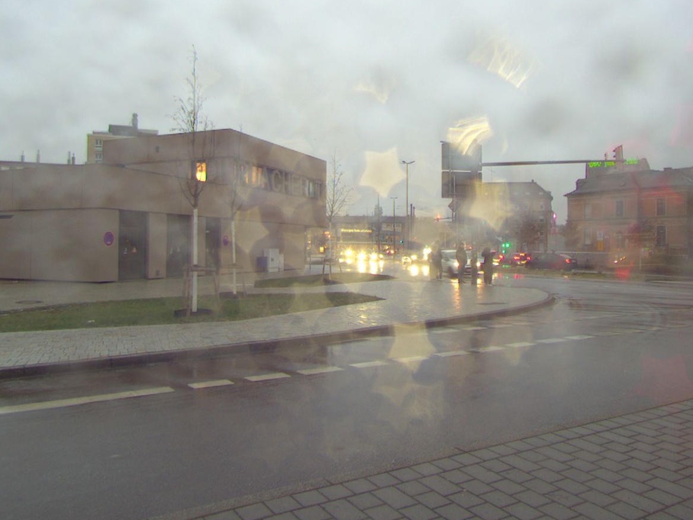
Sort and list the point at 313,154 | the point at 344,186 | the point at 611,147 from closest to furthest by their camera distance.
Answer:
the point at 344,186 < the point at 611,147 < the point at 313,154

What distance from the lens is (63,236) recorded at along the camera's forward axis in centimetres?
2296

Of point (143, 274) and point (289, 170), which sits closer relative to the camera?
point (143, 274)

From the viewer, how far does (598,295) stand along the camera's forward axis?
60.1m

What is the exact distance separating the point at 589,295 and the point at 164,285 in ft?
164

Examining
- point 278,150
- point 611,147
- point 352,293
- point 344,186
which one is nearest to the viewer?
point 352,293

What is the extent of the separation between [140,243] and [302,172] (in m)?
16.2

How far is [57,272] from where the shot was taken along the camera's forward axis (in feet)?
76.1

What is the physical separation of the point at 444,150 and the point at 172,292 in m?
13.6

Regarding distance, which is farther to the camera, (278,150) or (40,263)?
(278,150)

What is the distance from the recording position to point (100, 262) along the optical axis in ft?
74.1

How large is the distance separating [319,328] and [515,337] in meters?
3.10

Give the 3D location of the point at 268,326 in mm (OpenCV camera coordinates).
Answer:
(-1349, 1089, 9986)

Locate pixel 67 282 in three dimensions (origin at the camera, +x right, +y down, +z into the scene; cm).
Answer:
(-1090, 83, 2225)

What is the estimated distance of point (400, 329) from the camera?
10.4 m

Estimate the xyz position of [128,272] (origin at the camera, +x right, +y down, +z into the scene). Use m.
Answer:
(-9.35, 0.52, 24.49)

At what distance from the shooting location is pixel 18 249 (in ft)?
78.6

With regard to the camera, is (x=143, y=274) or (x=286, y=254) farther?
(x=286, y=254)

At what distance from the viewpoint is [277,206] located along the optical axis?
36044 mm

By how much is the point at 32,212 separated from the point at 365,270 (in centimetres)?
1666

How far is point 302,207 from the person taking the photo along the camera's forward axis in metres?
39.4

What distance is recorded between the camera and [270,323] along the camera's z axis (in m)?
10.4

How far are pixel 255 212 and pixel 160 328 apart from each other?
953 inches
